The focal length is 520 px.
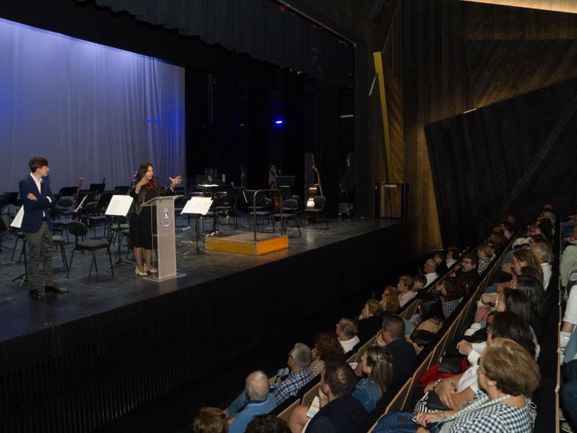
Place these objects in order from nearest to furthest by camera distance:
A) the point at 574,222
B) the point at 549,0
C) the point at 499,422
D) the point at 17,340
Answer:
1. the point at 499,422
2. the point at 17,340
3. the point at 574,222
4. the point at 549,0

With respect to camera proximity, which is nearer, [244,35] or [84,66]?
[244,35]

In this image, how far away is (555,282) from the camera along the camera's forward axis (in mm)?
4303

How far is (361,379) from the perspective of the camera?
123 inches

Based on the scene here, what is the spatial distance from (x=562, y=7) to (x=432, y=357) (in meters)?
11.0

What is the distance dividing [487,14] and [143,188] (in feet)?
33.7

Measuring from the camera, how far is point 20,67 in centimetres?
1045

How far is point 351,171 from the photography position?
16.5 metres

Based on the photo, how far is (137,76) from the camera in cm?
1362

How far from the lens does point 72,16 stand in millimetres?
8492

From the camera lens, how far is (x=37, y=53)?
10778 mm

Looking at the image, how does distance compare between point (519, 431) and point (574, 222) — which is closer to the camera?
point (519, 431)

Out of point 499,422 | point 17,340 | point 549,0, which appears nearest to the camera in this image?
point 499,422

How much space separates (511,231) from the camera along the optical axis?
30.9ft

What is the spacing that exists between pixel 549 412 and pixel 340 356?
1672 millimetres

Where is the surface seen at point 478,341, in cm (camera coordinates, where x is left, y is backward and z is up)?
(-126, -346, -83)

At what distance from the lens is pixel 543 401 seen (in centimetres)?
225

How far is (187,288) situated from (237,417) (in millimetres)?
2325

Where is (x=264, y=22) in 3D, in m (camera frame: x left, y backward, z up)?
(0.43, -9.35, 3.51)

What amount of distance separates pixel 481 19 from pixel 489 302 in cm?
1049

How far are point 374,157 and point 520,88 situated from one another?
368 centimetres

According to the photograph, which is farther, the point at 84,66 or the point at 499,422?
the point at 84,66

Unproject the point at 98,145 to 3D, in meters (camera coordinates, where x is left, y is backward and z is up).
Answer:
(4.65, -12.57, 1.73)
